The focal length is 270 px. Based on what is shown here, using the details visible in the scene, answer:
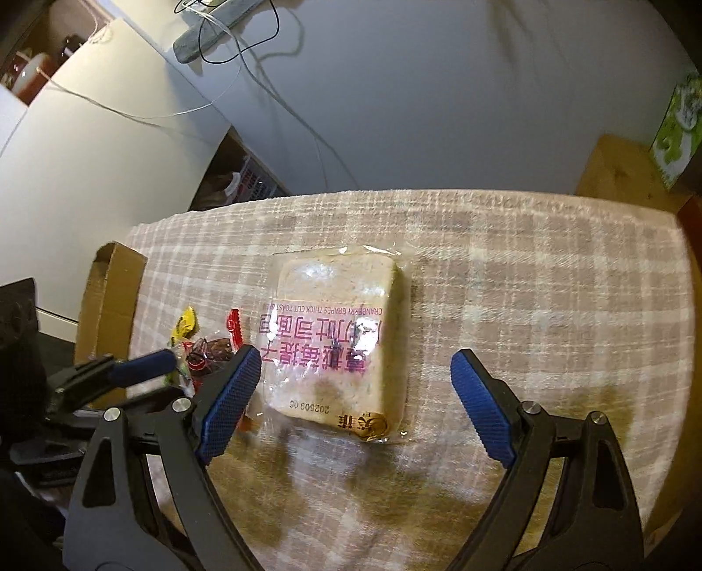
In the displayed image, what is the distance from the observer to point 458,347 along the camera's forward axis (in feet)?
0.49

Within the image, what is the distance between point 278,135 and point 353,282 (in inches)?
26.84

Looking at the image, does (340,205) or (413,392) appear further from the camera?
(340,205)

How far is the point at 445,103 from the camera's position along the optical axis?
46.2cm

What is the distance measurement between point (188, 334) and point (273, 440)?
0.14 metres

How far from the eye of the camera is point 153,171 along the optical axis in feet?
1.48

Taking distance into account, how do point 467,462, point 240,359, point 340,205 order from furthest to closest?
point 340,205
point 467,462
point 240,359

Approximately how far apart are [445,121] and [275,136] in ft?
1.51

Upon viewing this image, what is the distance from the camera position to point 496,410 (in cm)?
6.9

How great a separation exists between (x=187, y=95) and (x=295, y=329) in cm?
69.8

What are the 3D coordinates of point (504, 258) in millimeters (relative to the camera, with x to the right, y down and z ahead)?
(97, -12, 153)

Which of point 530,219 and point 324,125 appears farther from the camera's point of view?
point 324,125

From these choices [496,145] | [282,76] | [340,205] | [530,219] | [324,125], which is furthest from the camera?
[324,125]

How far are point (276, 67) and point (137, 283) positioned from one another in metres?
0.51

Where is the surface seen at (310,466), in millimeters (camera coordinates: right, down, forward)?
(-30, 133, 156)

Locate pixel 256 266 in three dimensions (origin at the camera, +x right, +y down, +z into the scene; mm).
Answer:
(-85, -10, 228)

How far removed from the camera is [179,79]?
43.0cm

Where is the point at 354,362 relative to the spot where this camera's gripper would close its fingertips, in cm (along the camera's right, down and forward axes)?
(0.0, 0.9, 0.9)

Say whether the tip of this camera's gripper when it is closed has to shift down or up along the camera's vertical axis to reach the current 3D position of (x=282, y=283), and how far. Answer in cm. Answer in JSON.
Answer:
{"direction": "up", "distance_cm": 3.3}

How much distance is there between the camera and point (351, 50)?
15.05 inches

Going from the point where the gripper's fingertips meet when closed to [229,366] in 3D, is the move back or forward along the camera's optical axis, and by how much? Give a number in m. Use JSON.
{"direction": "back", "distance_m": 0.039}

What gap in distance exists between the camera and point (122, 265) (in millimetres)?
286

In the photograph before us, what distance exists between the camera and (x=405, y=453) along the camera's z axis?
0.14m

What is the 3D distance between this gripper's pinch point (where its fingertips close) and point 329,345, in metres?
0.02

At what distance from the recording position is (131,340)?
0.952ft

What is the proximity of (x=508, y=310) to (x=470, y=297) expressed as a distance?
0.084 ft
